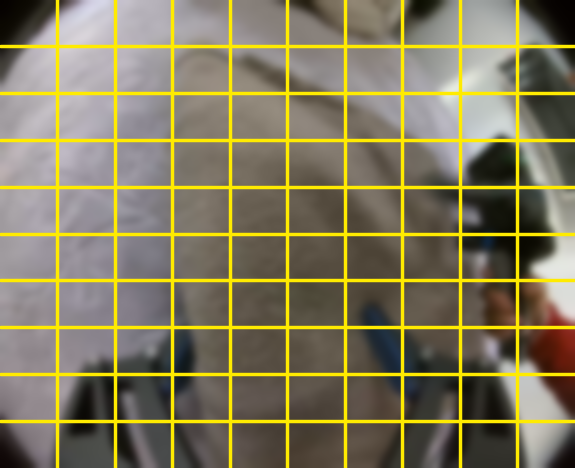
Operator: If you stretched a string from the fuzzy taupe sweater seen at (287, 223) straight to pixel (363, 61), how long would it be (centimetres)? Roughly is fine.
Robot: 30
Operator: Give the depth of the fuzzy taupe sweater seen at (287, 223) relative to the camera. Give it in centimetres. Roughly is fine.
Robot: 8
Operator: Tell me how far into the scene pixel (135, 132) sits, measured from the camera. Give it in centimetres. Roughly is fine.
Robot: 9
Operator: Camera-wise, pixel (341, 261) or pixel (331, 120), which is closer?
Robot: pixel (341, 261)
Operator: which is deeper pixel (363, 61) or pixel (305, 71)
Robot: pixel (363, 61)
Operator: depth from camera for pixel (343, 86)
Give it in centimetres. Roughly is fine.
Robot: 18
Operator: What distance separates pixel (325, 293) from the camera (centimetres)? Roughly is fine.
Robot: 8
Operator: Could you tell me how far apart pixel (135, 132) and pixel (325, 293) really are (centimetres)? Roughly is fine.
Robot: 13
